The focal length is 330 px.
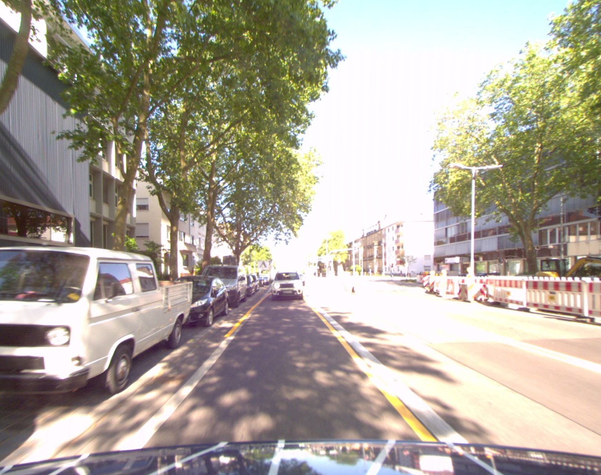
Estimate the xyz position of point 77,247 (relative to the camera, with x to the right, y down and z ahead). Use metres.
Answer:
(-13.27, 0.57, 18.58)

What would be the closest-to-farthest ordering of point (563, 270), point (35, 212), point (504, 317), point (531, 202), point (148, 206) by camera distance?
point (504, 317) < point (35, 212) < point (563, 270) < point (531, 202) < point (148, 206)

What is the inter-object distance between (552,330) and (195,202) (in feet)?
116

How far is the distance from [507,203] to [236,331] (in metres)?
35.1

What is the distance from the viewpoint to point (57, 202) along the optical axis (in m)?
17.2

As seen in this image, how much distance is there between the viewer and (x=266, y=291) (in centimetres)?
2844

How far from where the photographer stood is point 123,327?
407cm

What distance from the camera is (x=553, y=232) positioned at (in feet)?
132

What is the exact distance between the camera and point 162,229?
123ft

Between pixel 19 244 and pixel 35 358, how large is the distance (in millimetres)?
15410

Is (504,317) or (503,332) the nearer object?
(503,332)

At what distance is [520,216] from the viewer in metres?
31.1

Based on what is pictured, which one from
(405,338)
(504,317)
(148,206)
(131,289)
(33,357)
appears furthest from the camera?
(148,206)

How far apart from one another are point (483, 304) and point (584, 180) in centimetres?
1784

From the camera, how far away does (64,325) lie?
3098mm

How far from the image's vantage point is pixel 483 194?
3406cm

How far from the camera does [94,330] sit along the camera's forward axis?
3.41 m

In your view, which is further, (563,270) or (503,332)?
(563,270)

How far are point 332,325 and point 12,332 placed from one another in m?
7.85

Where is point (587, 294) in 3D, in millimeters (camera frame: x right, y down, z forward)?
(7326, 1505, 8738)

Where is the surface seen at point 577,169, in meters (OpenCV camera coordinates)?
(19.22, -4.60, 24.91)

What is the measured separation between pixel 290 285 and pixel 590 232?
32891 mm

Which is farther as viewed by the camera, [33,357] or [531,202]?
[531,202]
